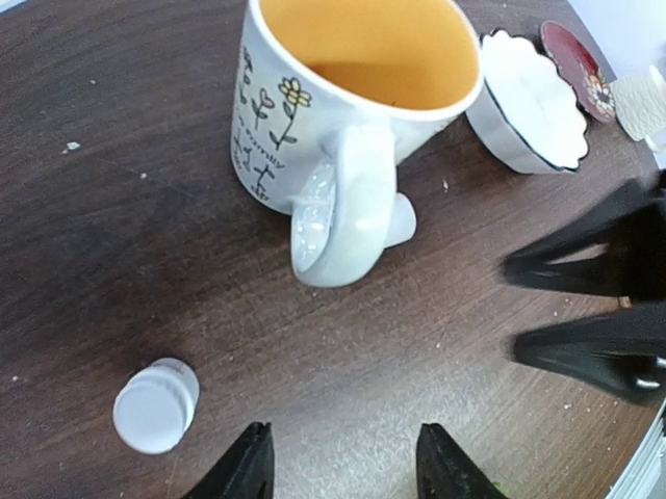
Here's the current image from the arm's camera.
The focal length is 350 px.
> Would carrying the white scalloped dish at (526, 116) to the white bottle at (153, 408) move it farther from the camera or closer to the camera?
closer
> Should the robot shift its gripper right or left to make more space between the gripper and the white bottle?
right
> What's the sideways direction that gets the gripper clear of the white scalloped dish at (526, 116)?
left
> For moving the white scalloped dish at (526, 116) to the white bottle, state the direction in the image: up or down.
down
